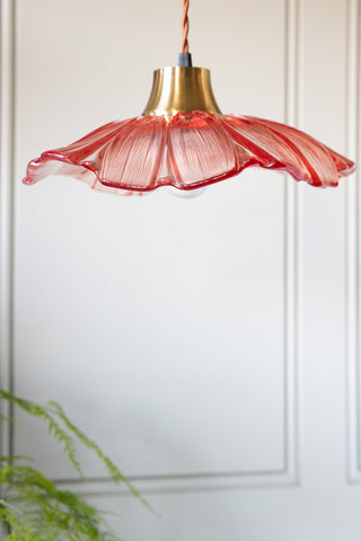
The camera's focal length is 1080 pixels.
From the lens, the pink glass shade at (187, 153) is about 95.9 centimetres away.
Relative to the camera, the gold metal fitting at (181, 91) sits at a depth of 105.9 centimetres.
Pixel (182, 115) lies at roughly 102.9 centimetres from the camera.
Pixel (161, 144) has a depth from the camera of 97.2 centimetres.
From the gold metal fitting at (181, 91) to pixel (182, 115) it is 4.1 centimetres.
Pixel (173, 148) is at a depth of 96.6 centimetres.
